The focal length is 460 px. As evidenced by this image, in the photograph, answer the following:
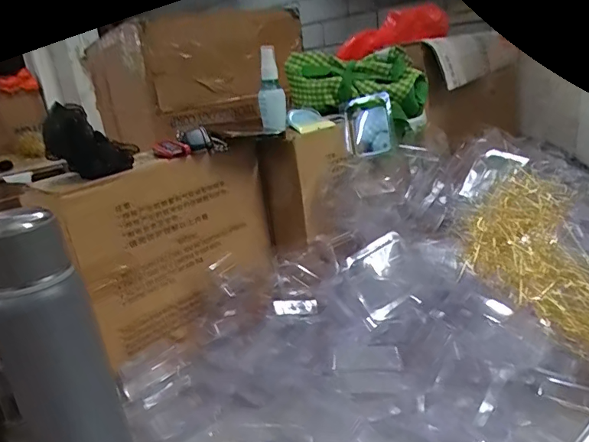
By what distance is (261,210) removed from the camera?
2.195 ft

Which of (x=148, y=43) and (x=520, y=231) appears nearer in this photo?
(x=520, y=231)

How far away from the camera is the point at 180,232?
59.5cm

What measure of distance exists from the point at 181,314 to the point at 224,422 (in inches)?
6.33

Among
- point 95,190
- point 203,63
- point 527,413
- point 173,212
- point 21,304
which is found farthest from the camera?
point 203,63

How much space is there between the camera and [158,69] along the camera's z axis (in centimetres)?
73.1

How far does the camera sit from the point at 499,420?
17.61 inches

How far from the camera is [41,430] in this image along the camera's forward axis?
49.8 centimetres

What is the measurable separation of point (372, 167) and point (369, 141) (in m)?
0.057

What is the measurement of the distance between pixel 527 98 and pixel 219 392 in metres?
0.829

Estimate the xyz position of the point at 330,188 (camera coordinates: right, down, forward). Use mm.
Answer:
(52, -48, 670)

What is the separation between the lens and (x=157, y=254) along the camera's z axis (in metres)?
0.577

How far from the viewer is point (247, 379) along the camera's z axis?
53.6 cm

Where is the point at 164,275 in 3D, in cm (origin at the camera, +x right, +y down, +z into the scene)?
(-16.8, 7.0, 58.5)

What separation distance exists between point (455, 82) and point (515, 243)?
15.47 inches

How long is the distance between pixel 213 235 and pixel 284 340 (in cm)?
17.9

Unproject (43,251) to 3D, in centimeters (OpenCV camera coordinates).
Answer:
(-22.2, 2.7, 40.3)

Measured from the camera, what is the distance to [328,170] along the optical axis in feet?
2.209

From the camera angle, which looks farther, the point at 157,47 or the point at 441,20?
the point at 441,20

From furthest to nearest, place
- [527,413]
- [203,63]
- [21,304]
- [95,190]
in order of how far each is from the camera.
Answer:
[203,63] → [95,190] → [527,413] → [21,304]

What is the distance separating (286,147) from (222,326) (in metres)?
0.255

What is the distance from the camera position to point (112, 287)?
0.546m

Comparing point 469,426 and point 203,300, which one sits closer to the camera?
point 469,426
